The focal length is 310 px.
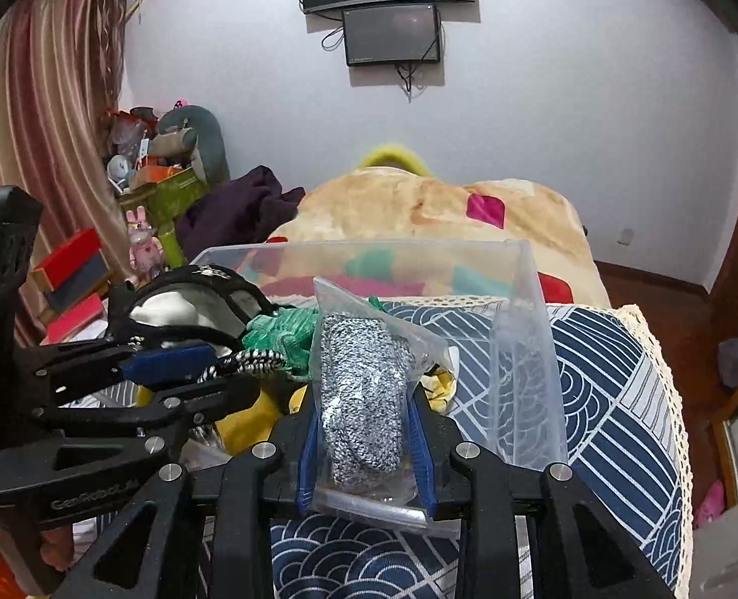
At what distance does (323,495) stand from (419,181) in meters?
0.716

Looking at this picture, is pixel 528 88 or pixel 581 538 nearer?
pixel 581 538

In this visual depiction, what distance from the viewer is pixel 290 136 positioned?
1.406 m

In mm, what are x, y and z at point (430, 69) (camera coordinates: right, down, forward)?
(274, -1008, 1073)

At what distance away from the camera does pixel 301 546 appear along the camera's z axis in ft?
0.410

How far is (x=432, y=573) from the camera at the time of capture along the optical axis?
10.5 cm

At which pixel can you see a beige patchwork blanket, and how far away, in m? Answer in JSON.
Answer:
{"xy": [446, 208], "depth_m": 0.625}

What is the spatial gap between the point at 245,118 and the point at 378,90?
0.715m

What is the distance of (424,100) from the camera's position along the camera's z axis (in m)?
1.173

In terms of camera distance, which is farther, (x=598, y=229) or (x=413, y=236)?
(x=598, y=229)

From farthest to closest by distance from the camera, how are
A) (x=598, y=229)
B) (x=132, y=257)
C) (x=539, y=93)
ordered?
(x=598, y=229) → (x=539, y=93) → (x=132, y=257)

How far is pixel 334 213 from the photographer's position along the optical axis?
2.247 feet

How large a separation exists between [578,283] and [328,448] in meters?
0.553

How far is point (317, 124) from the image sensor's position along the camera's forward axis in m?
1.347

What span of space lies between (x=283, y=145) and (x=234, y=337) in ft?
5.001

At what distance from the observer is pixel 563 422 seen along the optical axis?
0.281 ft

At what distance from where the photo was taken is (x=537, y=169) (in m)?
1.225

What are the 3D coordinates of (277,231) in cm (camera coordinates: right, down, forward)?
(-20.1, -15.2, 66.0)

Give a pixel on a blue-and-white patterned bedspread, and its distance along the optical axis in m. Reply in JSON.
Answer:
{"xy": [598, 359], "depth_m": 0.169}

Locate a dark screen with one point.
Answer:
(390, 35)
